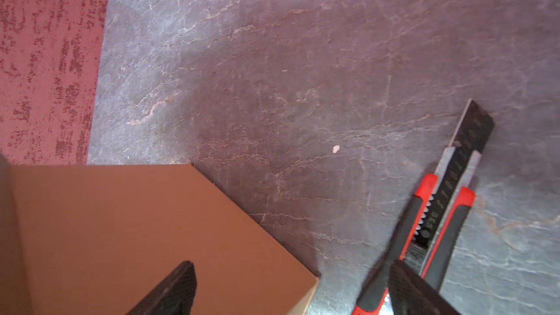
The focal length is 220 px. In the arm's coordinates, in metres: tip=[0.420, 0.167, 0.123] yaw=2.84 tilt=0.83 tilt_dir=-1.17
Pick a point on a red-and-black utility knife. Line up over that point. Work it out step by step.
Red-and-black utility knife: at (423, 240)
Where the gripper would land: (360, 229)
Offset right in the image ≈ 0.046 m
Offset up in the image ≈ 0.001 m
Image right, in the arm's axes = (cos(yaw), sin(yaw)) = (cos(2.84), sin(2.84)) = (-0.955, 0.297)
Image up, in the arm's axes = (-sin(yaw), cos(yaw)) = (-0.297, -0.955)
Move = offset right · image right + offset up · image up = 0.046 · (-0.955, 0.297) + 0.001 · (-0.297, -0.955) = (-0.044, 0.013) m
New position = tip + move = (0.420, 0.167) + (-0.044, 0.013) = (0.376, 0.180) m
Distance to move = √((-0.044)² + 0.013²) = 0.046 m
Already lined up (within 0.02 m)? 0.046 ≥ 0.02, so no
